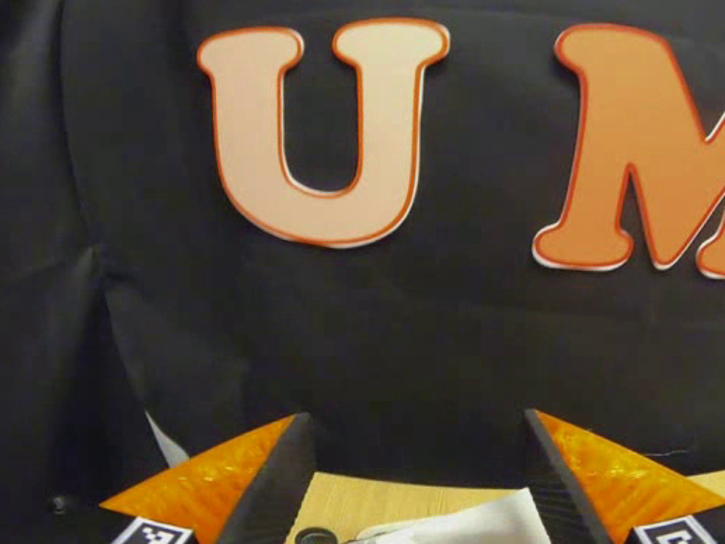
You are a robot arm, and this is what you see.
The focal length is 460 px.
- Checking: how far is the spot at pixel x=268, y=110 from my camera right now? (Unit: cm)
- 50.8 centimetres.
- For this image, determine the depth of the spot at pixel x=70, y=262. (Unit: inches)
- 24.3 inches.
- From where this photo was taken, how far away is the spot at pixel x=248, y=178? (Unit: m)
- 0.556 metres.
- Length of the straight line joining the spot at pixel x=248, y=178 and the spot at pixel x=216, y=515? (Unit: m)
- 0.519 metres.
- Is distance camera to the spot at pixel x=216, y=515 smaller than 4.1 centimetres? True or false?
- False.
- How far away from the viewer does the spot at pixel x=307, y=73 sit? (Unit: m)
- 0.475 metres.
